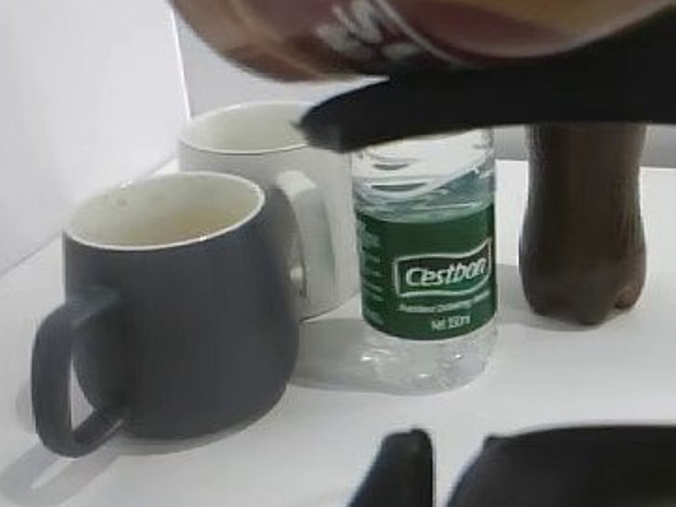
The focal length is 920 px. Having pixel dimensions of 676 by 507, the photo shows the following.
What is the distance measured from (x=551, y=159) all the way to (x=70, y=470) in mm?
231

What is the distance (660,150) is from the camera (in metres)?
0.614

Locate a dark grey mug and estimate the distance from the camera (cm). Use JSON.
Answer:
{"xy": [173, 313], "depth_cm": 34.3}

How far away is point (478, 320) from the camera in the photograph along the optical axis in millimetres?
377

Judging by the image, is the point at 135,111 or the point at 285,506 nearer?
the point at 285,506

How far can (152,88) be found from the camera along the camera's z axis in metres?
0.658

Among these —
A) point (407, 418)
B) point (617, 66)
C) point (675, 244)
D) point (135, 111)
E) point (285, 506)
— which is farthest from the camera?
point (135, 111)

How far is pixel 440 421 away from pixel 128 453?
0.399 ft

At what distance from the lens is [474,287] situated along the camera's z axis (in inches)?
14.51

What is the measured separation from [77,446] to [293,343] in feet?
0.308

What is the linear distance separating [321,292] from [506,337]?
9.0 cm

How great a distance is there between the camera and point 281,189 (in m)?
0.410

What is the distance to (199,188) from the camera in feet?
1.316

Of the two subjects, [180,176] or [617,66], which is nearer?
[617,66]

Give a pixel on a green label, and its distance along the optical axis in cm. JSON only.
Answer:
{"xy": [427, 283], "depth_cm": 36.2}

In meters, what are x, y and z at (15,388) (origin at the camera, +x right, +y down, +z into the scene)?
(-0.138, 0.058, 0.418)

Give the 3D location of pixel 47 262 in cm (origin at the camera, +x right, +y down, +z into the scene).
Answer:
(-16.0, 0.5, 53.3)

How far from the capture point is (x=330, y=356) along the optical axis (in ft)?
1.368

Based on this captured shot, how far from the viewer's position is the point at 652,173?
592 millimetres
